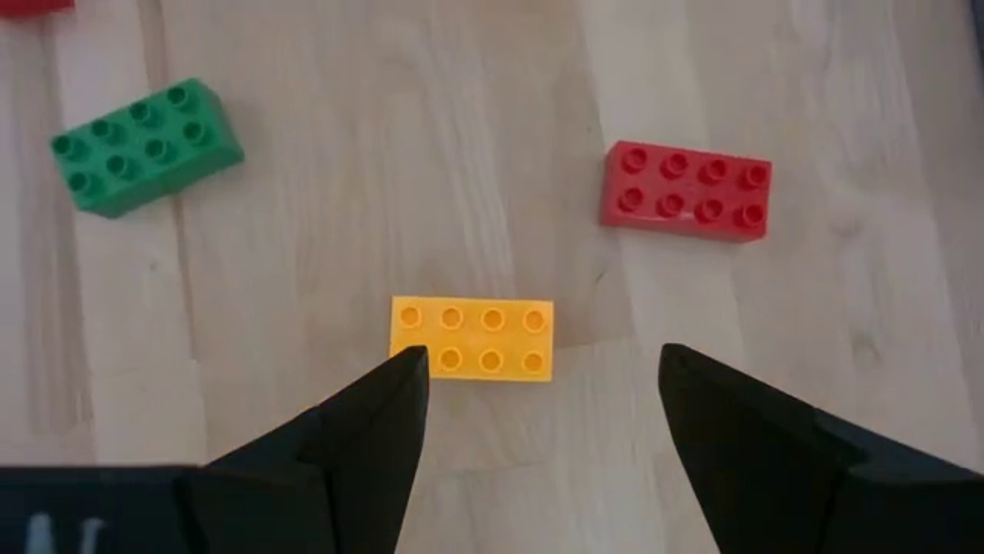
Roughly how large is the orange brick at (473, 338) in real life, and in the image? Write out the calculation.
True size ≈ 6.2 cm
Edges: (391, 336), (552, 341)
Size in pixels = √((552 − 391)² + (341 − 336)²) = 161 px
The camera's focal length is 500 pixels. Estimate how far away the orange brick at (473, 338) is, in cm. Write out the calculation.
Depth = focal length × true size ÷ size in pixels = 500 × 6.2 ÷ 161 = 19.3 cm
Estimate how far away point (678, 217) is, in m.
0.199
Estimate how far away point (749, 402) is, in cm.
7.5
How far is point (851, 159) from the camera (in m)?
0.219
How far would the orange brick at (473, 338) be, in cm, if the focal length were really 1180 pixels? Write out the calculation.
Depth = focal length × true size ÷ size in pixels = 1180 × 6.2 ÷ 161 = 45.4 cm
